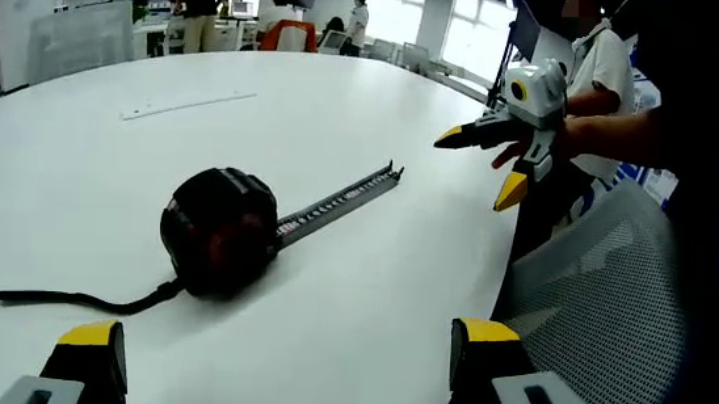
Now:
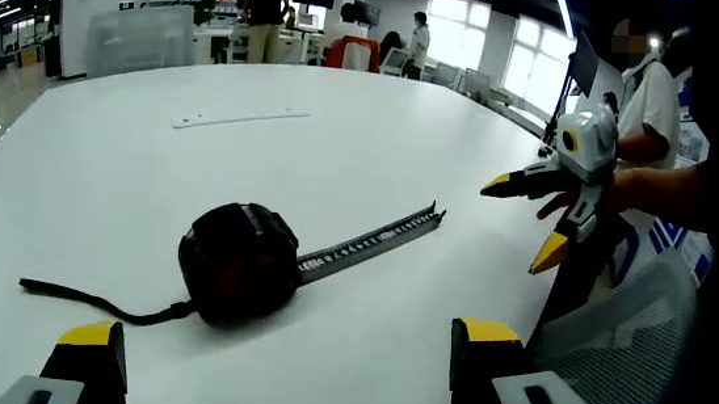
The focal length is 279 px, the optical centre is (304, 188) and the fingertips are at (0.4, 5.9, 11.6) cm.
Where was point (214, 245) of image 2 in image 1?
[199, 212]
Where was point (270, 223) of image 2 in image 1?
[251, 183]
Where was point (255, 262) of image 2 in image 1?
[240, 223]
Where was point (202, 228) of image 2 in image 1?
[185, 196]
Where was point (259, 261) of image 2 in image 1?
[243, 222]
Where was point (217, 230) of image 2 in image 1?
[200, 195]
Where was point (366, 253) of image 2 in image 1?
[335, 213]
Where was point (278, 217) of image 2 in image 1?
[255, 178]
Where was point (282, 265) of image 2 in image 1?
[265, 225]
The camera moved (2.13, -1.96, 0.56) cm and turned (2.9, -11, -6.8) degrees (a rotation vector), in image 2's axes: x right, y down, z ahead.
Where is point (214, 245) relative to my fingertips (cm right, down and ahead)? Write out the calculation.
Match in image 1: (199, 212)
Lens distortion: small
With the camera's turn undone = (199, 212) rotated by (-2.9, 11, 6.8) degrees = (253, 216)
Shift in x = 253 - 214 = 39 px
Pixels from centre = 253 - 304 = -51 px
Depth = (focal length × move right - pixels from centre × move ahead) / shift = (279 × 2.13 - (-51) × 0.56) / 39 = (594.27 - (-28.56)) / 39 = 622.83 / 39 = 16.0 cm
Right of the camera ≈ -5.4 cm
Down from the camera ≈ 3.5 cm
Offset = (right, down, depth) - fingertips = (-5.4, 3.5, 16.0) - (0.4, 5.9, 11.6) = (-5.8, -2.4, 4.4) cm
Between the fingers? no
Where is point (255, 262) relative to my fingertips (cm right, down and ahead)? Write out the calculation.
Match in image 1: (240, 223)
Lens distortion: small
With the camera's turn undone = (240, 223) rotated by (-2.9, 11, 6.8) degrees = (290, 232)
Shift in x = 290 - 255 = 35 px
Pixels from centre = 290 - 304 = -14 px
Depth = (focal length × move right - pixels from centre × move ahead) / shift = (279 × 2.13 - (-14) × 0.56) / 35 = (594.27 - (-7.84)) / 35 = 602.11 / 35 = 17.2 cm
Right of the camera ≈ -3.2 cm
Down from the camera ≈ 4.7 cm
Offset = (right, down, depth) - fingertips = (-3.2, 4.7, 17.2) - (0.4, 5.9, 11.6) = (-3.6, -1.2, 5.6) cm
Between the fingers? no
